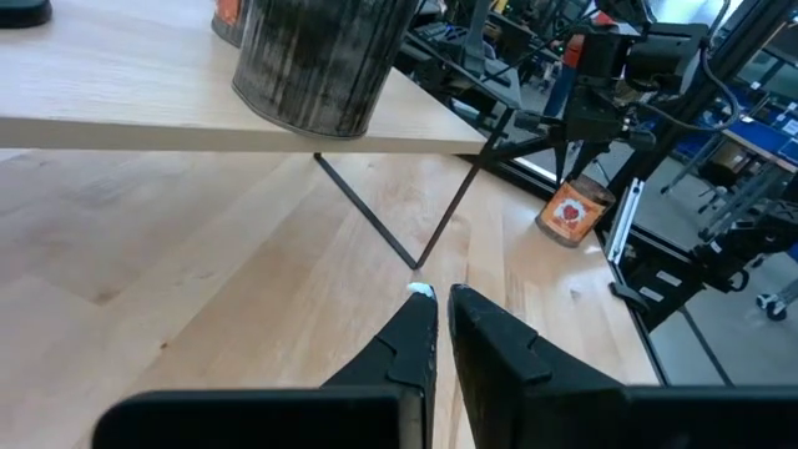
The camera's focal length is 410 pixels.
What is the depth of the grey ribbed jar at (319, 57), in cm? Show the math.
Actual span ≈ 7.2 cm
Endpoints: (243, 41), (388, 73)
Span in the image = sqrt((388 - 243)^2 + (73 - 41)^2) = 148 px
Depth = focal length * actual span / span in the image = 410 * 7.2 / 148 = 19.9 cm
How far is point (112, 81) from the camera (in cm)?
16.8
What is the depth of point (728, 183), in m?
4.198
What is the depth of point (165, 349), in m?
0.235
